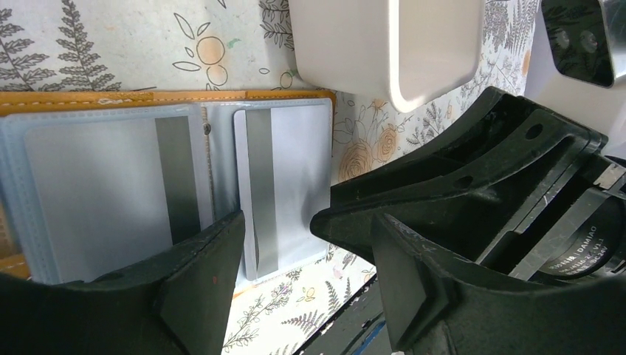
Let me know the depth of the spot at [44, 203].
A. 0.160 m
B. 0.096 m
B

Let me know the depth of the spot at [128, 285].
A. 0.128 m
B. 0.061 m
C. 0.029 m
B

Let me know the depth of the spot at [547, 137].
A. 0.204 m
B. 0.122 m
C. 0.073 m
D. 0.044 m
B

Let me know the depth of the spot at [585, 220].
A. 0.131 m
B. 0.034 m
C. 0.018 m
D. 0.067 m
A

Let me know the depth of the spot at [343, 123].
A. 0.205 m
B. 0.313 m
A

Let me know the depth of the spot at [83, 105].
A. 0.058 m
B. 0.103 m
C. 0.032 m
B

